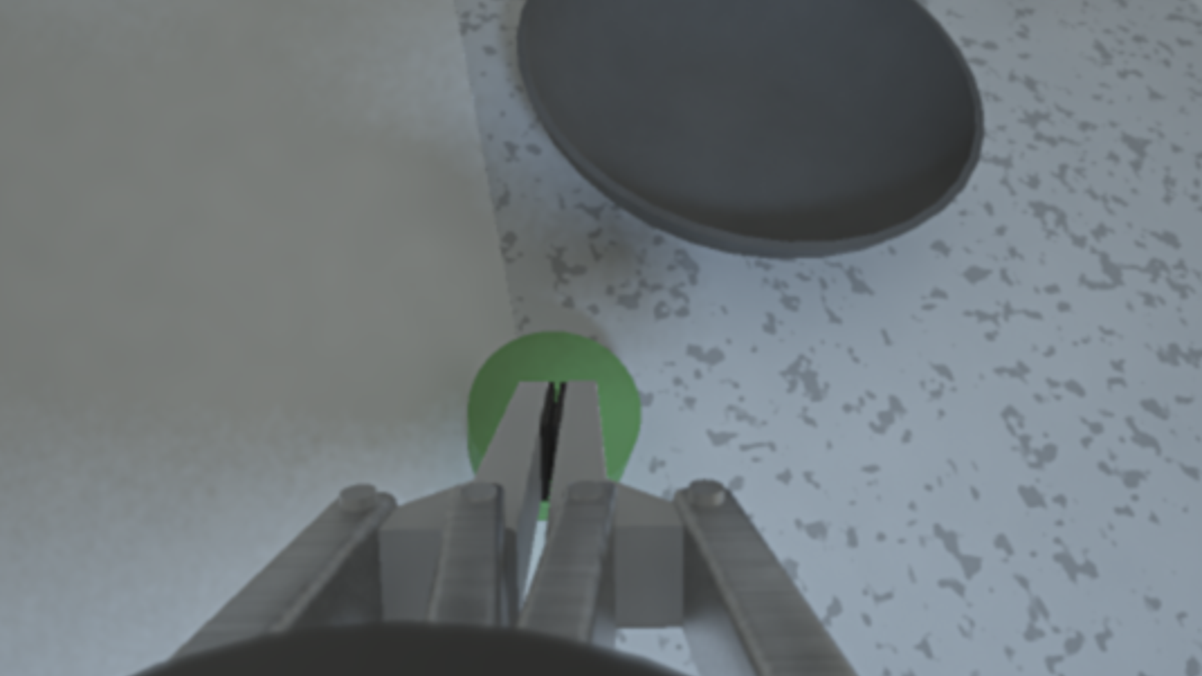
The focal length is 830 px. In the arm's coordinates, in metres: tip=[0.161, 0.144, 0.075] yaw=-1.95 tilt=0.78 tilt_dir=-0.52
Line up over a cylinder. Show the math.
Cylinder: pixel (556, 364)
Spot straight below the gripper: (534, 528)
Error right in the image ≈ 0.002 m
Error up in the image ≈ 0.036 m
Image right, in the arm's axes = (cos(yaw), sin(yaw)) = (cos(-1.95), sin(-1.95)) = (-0.370, -0.929)
Image up, in the arm's axes = (-sin(yaw), cos(yaw)) = (0.929, -0.370)
Move = error right × image right + error up × image up = 0.002 × (-0.370, -0.929) + 0.036 × (0.929, -0.370) = (0.033, -0.015) m
New position = tip + move = (0.161, 0.144) + (0.033, -0.015) = (0.194, 0.129) m
Length of the move = √(0.033² + (-0.015)²) = 0.036 m
Lined up before moving (within 0.02 m)? 0.036 ≥ 0.02, so no
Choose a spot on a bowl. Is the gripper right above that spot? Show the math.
Bowl: pixel (749, 88)
Spot straight below the gripper: (534, 528)
Error right in the image ≈ 0.074 m
Error up in the image ≈ 0.166 m
Image right, in the arm's axes = (cos(yaw), sin(yaw)) = (cos(-1.95), sin(-1.95)) = (-0.370, -0.929)
Image up, in the arm's axes = (-sin(yaw), cos(yaw)) = (0.929, -0.370)
Move = error right × image right + error up × image up = 0.074 × (-0.370, -0.929) + 0.166 × (0.929, -0.370) = (0.127, -0.130) m
New position = tip + move = (0.161, 0.144) + (0.127, -0.130) = (0.288, 0.014) m
Length of the move = √(0.127² + (-0.130)²) = 0.182 m
Lined up (within 0.02 m)? 0.182 ≥ 0.02, so no
